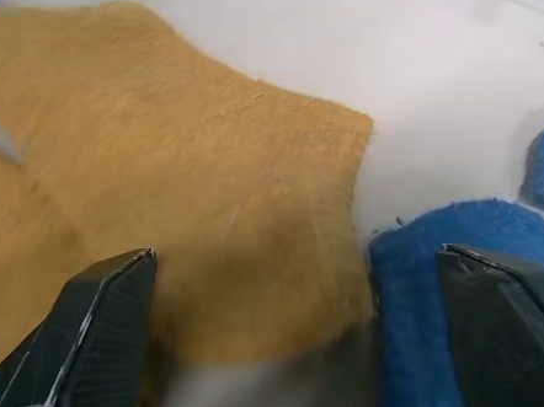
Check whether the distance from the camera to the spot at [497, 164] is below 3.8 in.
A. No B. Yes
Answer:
A
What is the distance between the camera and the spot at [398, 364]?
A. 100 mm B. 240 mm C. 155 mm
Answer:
A
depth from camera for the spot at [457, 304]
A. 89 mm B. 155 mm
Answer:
A
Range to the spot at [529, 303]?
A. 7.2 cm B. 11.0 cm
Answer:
A
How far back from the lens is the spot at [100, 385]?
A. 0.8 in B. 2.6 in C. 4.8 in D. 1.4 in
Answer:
B
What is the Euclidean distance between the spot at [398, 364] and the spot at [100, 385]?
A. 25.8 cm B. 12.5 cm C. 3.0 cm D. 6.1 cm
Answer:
D
